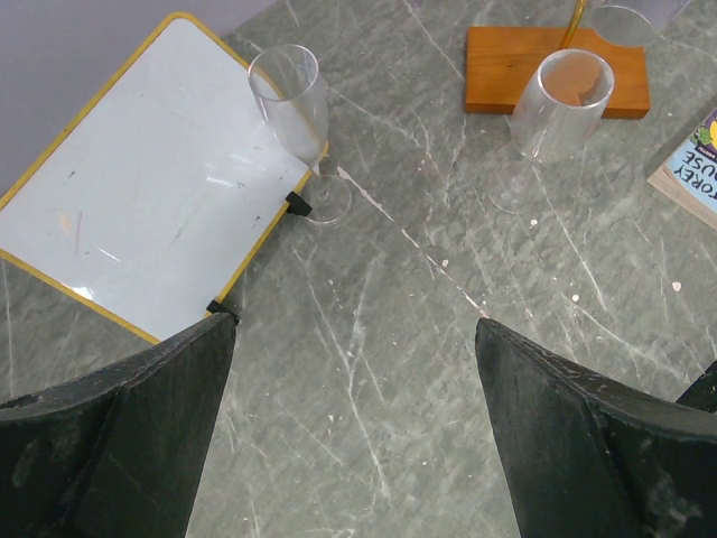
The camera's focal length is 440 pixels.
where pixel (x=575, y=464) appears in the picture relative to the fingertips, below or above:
below
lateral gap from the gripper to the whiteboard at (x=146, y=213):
21.5 centimetres to the left
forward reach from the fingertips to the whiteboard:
24.1 centimetres
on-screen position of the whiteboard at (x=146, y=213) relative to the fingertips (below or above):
above
